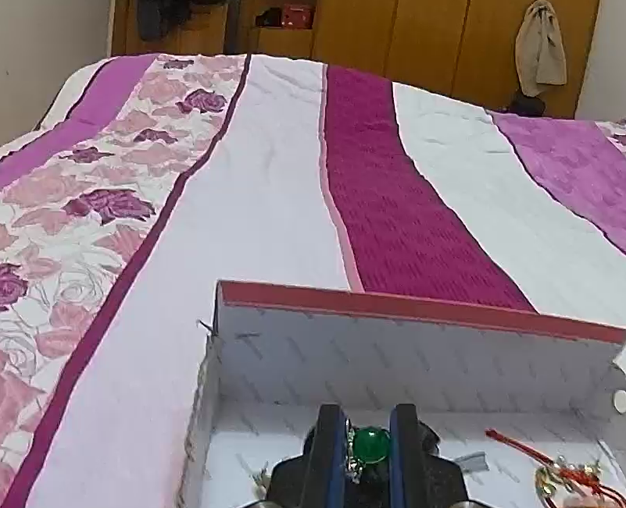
Checking the surface at (182, 12) against the surface at (499, 119), the one with less depth is the surface at (499, 119).
Of the surface at (151, 19) and the surface at (190, 482), the camera is farther from the surface at (151, 19).
Relative to the camera, the surface at (558, 26) sits at a depth of 2.29 meters.
The surface at (151, 19) and the surface at (558, 26) sit about 2.42 meters from each other.
